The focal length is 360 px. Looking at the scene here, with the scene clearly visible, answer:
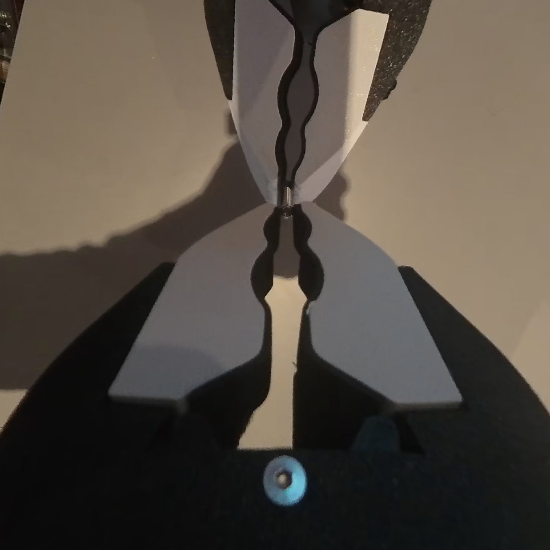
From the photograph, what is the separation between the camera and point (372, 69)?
13.6cm

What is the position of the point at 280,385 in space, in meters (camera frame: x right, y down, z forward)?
(0.006, 0.101, 0.353)

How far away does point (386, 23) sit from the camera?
0.422 ft

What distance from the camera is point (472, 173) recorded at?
0.289 meters

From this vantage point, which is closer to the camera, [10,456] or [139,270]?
[10,456]

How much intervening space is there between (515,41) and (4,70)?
0.430 metres

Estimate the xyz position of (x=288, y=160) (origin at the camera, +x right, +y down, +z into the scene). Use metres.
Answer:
(0.012, -0.097, 0.290)

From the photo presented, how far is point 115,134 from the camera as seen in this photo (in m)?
0.279

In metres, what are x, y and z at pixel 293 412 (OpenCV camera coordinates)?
(0.019, 0.129, 0.363)

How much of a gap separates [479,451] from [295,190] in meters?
0.128

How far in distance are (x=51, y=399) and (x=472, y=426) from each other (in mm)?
72

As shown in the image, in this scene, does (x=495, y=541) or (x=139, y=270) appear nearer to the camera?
(x=495, y=541)

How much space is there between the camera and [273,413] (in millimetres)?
363

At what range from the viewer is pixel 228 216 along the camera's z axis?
301 millimetres

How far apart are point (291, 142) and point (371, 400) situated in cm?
25.8

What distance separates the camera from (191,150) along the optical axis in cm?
28.3

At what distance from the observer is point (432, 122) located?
27.6 centimetres

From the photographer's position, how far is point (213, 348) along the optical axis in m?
0.075

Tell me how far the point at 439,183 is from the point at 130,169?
0.258 m

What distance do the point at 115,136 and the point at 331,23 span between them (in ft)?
0.691
